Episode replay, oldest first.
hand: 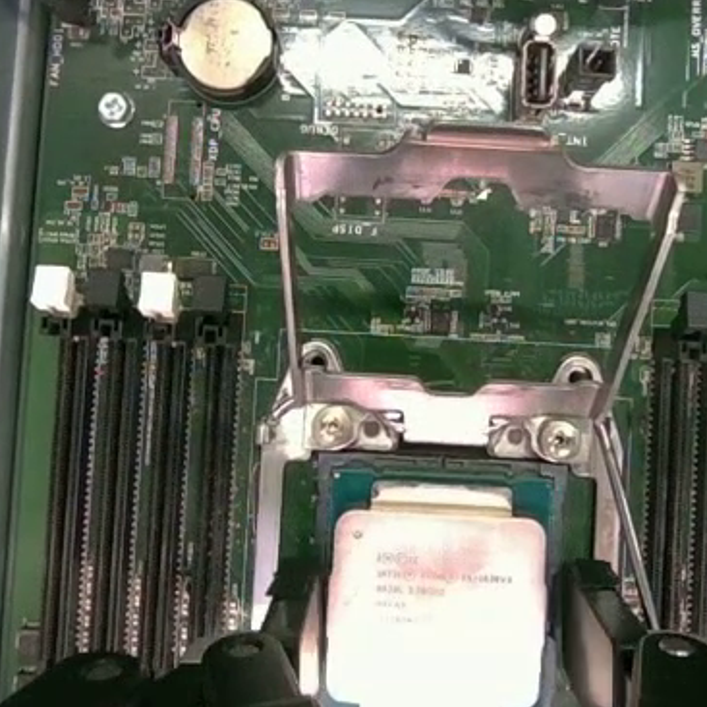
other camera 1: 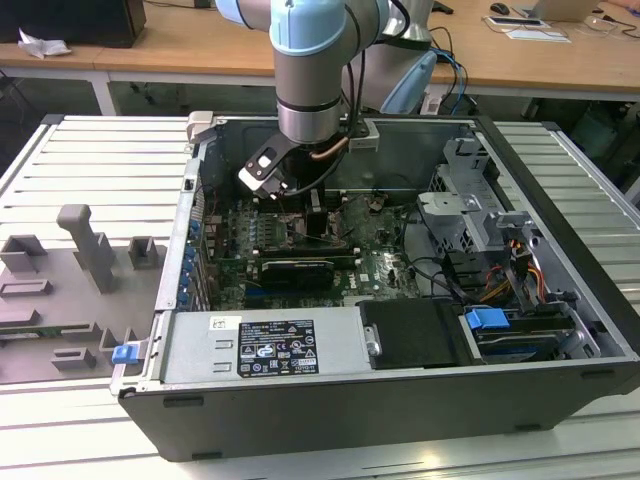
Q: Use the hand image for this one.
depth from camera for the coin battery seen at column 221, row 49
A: 160 mm
